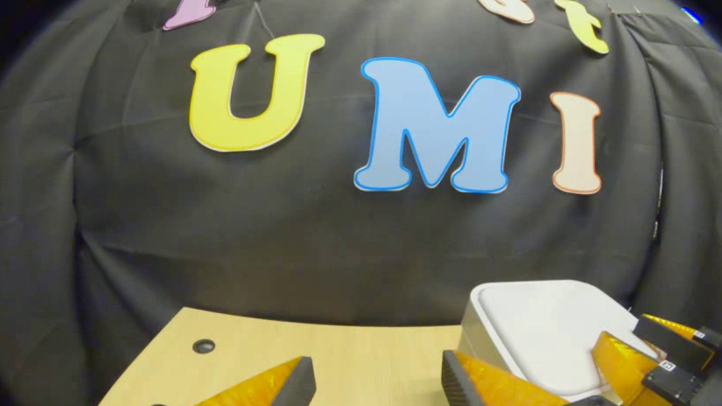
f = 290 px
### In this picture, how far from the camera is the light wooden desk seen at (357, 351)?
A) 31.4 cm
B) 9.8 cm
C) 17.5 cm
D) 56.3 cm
D)

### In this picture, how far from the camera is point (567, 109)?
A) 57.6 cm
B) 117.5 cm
A)

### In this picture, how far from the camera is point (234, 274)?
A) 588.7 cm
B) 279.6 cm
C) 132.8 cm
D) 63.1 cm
D)

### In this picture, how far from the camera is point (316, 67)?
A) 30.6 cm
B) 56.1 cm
B)

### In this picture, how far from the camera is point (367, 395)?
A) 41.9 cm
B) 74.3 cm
A)

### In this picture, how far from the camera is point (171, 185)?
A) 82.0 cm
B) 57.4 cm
B)

